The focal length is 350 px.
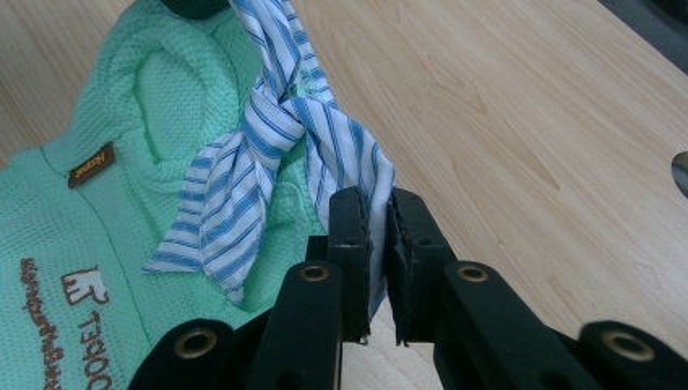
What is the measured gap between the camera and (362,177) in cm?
8.7

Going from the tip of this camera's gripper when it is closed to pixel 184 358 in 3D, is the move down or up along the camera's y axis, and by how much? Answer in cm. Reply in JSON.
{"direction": "down", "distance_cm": 1.8}

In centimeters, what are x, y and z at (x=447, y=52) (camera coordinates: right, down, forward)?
(8.0, -10.9, 27.0)

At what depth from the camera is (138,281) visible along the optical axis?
172mm

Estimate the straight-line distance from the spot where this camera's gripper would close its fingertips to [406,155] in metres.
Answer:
0.125

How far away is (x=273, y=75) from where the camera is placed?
0.094m

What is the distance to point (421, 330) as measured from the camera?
7.5 cm

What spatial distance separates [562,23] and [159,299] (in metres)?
0.365

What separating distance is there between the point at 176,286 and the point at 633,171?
30.3 cm

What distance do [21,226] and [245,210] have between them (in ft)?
0.520

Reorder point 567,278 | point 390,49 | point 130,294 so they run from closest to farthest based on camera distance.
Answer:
point 130,294 < point 567,278 < point 390,49

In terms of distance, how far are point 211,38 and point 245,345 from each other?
9.9cm

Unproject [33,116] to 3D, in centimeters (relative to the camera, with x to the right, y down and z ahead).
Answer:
(-18.2, -4.6, 20.5)

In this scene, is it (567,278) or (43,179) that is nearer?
(43,179)

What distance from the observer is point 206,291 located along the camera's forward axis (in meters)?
0.159

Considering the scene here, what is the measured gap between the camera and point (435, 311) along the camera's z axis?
74 mm

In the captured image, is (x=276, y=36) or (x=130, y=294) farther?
(x=130, y=294)

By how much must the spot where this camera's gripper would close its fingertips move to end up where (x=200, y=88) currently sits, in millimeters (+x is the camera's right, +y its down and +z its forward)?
(-60, -44, 13)

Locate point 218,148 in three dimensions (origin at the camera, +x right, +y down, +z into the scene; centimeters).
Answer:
(-4.2, -1.5, 11.9)

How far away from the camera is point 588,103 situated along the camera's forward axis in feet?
0.882

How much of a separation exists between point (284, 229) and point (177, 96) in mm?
67

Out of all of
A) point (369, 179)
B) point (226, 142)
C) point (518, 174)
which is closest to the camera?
point (369, 179)

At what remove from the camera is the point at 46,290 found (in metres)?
0.172

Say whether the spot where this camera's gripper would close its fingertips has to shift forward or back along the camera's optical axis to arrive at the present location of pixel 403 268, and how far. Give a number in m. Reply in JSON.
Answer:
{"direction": "back", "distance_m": 0.037}

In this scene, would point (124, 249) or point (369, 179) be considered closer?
point (369, 179)

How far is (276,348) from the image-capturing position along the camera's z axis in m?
0.051

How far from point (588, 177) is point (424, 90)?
0.421 ft
